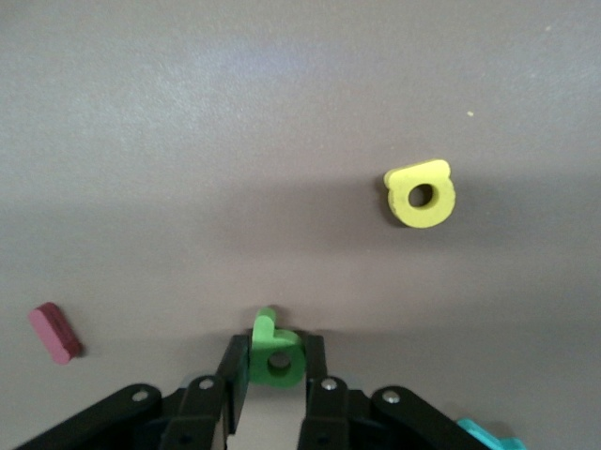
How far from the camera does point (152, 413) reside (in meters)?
0.106

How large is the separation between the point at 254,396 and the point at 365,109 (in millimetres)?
138

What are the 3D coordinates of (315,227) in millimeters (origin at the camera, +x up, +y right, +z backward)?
(0, 5, -154)

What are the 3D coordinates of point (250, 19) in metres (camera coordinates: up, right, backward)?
(0.080, -0.020, -0.139)

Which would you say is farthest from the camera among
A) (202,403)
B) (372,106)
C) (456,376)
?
(456,376)

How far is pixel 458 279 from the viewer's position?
15.6 centimetres

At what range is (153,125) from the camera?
148mm

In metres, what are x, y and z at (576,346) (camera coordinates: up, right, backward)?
(-0.053, 0.121, -0.159)

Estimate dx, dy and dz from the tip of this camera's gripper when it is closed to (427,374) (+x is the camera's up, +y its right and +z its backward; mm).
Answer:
(-8, 68, -1)

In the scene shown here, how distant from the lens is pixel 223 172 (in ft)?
0.495

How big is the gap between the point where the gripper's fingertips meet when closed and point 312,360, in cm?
3.3

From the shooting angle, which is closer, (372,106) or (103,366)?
(372,106)

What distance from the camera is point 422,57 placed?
0.456 ft

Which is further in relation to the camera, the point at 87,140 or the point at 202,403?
the point at 87,140

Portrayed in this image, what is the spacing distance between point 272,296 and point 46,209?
0.106 metres

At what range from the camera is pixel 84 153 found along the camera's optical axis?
5.98 inches

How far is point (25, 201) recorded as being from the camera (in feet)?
0.515

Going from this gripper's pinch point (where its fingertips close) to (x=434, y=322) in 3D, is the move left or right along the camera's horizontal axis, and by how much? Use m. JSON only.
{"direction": "right", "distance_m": 0.069}

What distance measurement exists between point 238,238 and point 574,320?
0.494 feet

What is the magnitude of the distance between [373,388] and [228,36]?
0.537ft

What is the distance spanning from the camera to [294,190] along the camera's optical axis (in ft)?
0.496

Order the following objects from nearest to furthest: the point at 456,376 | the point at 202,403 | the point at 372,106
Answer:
the point at 202,403
the point at 372,106
the point at 456,376

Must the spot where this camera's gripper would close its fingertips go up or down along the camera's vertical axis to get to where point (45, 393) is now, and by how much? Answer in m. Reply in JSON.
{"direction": "down", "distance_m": 0.022}

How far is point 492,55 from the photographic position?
0.453 ft

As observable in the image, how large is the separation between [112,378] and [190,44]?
155 mm

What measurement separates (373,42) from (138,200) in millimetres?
115
